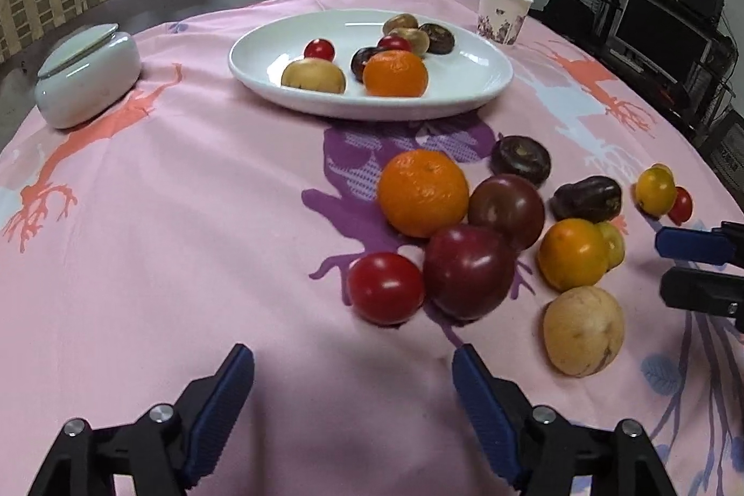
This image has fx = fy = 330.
Input: Sweeping upward from the bottom border of the picture, would the tan speckled fruit at (x=584, y=331) be reached after the yellow-orange tomato at (x=573, y=254)?
Output: no
Input: To centre the tan speckled fruit at (x=584, y=331) in a zoomed-in view, which direction should the image itself be dragged, right or left?
Output: left
Input: Suppose a tracker confused the two and placed the orange at (x=395, y=74) at the yellow-orange tomato at (x=573, y=254)'s location. In the image, is its error toward the left or right?
Output: right
Input: A list sorted from nearest to farthest from the camera puts the red tomato at (x=386, y=288) before the orange at (x=395, y=74). Is that order wrong or correct?
Output: correct
Input: If the camera turned toward the tan speckled fruit at (x=584, y=331) and badly overshot, from which edge of the view would the tan speckled fruit at (x=584, y=331) leave, right or left?
Output: left
Input: A person faces the camera. To push the red tomato at (x=386, y=288) toward the yellow-orange tomato at (x=573, y=254), which way should they slide it, their left or right?
Output: left
